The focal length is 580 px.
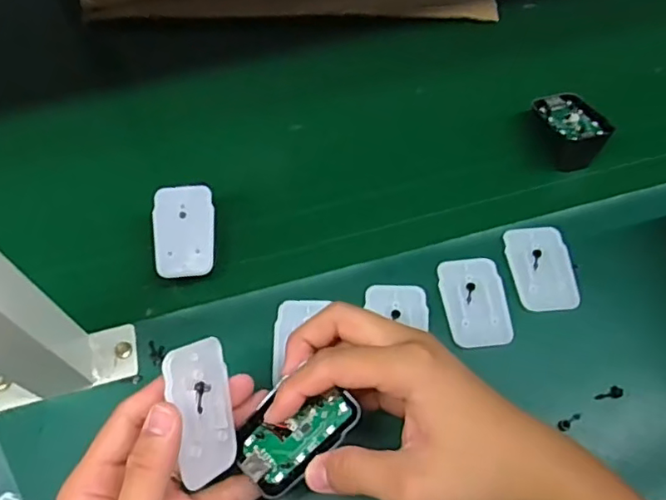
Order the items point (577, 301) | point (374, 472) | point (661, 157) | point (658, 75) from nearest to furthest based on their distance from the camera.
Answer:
1. point (374, 472)
2. point (577, 301)
3. point (661, 157)
4. point (658, 75)

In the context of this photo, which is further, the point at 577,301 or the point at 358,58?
the point at 358,58

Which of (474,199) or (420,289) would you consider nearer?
(420,289)

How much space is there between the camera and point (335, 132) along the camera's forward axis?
0.521 m

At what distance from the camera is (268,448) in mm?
315

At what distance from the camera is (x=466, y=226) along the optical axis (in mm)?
459

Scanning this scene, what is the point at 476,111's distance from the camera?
1.736 ft

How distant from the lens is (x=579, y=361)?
0.399 metres

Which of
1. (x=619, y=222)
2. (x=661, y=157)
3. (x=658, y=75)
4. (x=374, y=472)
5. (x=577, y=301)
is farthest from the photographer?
(x=658, y=75)

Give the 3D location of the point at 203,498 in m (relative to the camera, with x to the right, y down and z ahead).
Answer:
(-0.072, 0.137, 0.319)

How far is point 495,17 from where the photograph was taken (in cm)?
58.9

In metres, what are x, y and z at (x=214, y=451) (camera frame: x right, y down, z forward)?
(-0.061, 0.103, 0.295)

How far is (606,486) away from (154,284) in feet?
1.090

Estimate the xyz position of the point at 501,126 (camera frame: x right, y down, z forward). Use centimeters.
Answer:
(15.1, -11.0, 51.7)

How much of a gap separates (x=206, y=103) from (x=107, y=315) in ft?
0.737

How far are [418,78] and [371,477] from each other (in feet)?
1.302

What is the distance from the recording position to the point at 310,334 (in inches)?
12.76

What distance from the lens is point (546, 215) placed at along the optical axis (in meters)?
0.461

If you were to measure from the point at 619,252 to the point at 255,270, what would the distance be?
27.7 cm

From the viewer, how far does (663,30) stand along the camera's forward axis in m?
0.584

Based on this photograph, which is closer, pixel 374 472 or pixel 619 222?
pixel 374 472

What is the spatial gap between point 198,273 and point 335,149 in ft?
0.555

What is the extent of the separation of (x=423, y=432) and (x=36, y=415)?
10.71 inches
